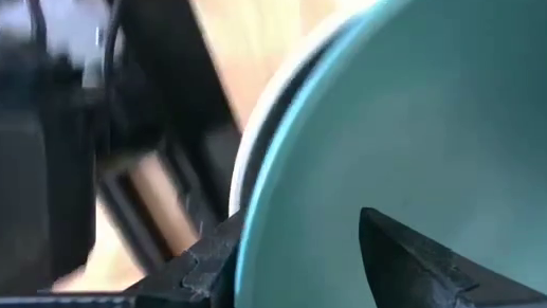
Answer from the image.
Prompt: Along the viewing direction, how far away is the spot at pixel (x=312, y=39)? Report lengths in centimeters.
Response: 17.8 cm

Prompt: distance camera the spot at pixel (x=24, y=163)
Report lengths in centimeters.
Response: 9.7 cm

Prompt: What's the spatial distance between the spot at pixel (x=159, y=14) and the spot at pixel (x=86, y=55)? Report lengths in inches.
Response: 2.0 in

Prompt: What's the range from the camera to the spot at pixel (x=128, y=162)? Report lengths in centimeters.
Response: 21.9 cm

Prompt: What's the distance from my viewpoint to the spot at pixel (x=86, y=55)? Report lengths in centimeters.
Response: 21.2 cm

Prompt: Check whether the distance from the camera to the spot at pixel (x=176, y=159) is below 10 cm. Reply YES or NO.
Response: NO

